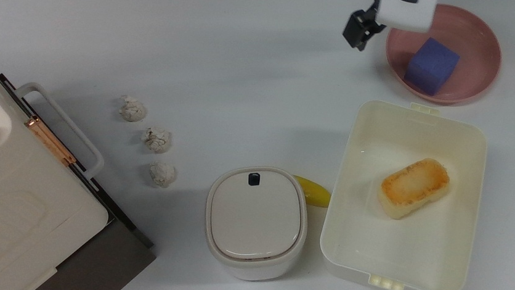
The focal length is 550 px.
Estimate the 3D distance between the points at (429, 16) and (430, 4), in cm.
1.5
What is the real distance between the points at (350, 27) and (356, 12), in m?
0.028
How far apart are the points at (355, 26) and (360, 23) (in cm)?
1.1
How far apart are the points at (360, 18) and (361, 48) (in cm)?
9.3
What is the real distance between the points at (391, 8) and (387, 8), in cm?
0.4
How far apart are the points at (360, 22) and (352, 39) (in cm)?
4.7
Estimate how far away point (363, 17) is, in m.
0.737
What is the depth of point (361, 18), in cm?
73.6
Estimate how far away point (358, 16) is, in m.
0.737
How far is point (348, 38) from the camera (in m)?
0.781
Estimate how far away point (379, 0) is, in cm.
64.4
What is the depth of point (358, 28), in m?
0.742
